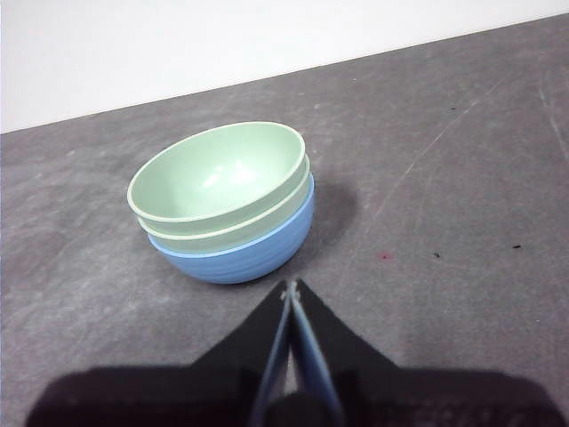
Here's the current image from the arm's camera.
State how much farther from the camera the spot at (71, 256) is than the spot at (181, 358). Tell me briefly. Close to 5.4 in.
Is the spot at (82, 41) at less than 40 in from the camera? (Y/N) Y
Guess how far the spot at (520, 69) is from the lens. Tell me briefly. The camera is 20.0 in from the spot at (520, 69).
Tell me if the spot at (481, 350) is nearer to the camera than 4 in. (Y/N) N
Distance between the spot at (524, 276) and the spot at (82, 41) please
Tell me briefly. They're about 32.1 in apart.
